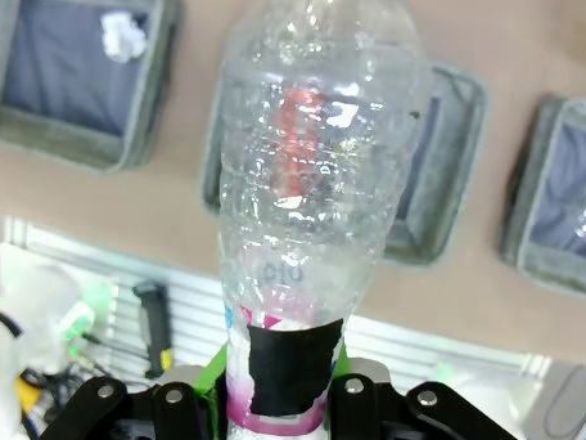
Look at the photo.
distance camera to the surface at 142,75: 46.7cm
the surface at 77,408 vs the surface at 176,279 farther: the surface at 176,279
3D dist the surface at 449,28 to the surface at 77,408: 55.5cm
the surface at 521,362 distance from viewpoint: 78.1cm
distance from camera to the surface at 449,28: 51.7cm
